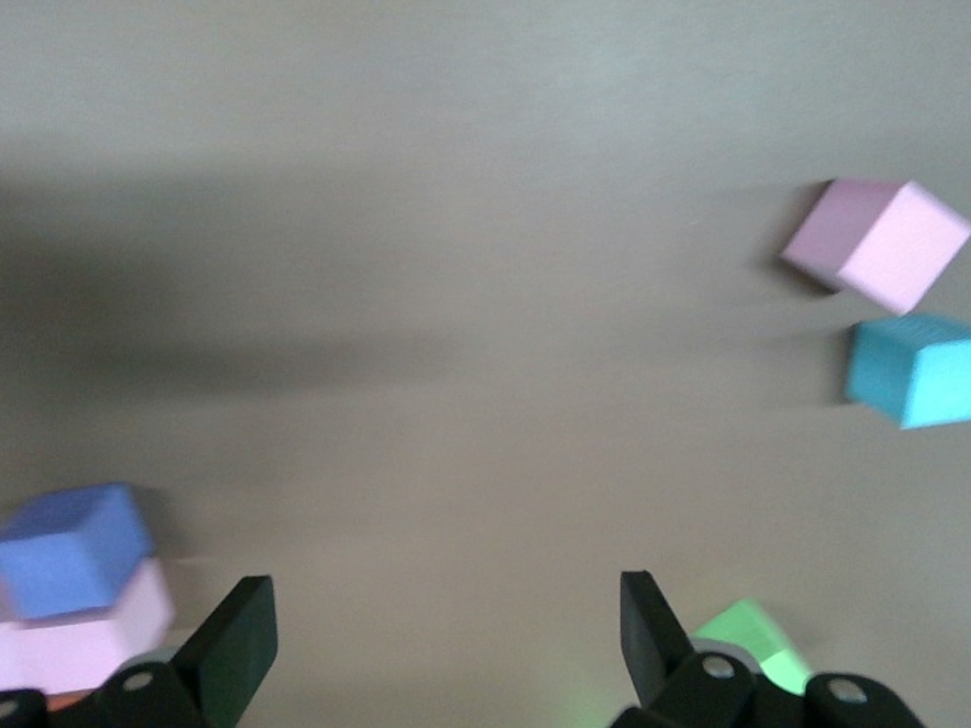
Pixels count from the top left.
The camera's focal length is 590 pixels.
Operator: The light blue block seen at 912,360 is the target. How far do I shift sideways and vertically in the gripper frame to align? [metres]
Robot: right by 0.296m, up by 0.037m
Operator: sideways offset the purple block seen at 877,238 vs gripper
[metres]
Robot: right by 0.243m
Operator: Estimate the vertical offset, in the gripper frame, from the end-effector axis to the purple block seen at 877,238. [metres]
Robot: up by 0.113m
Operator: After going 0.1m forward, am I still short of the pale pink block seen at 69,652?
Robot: yes
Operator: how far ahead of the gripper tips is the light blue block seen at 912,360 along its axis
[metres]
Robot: roughly 0.228m
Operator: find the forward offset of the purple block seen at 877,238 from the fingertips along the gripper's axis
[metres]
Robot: roughly 0.193m
